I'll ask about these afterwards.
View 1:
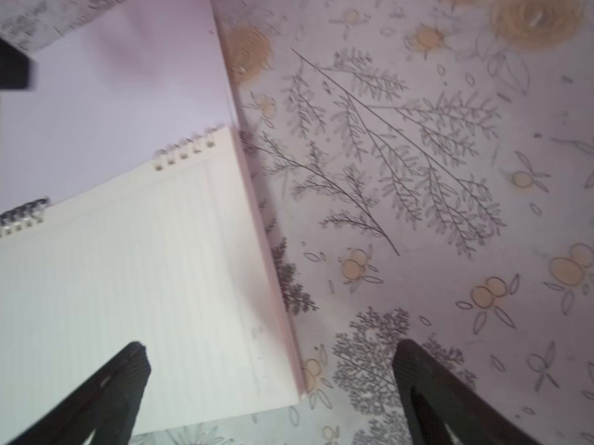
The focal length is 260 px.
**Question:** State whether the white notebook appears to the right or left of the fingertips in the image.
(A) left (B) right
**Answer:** (A) left

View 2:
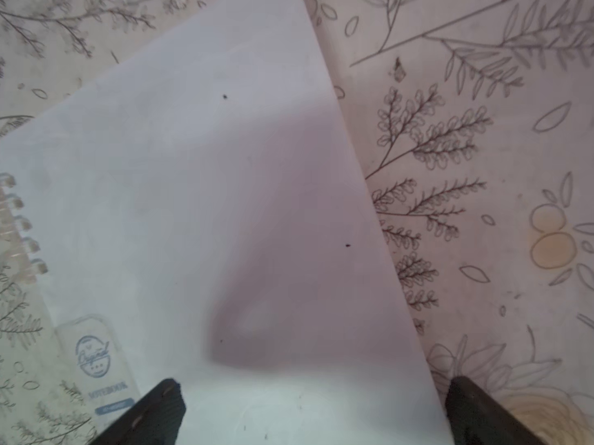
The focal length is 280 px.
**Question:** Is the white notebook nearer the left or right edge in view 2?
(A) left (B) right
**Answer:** (A) left

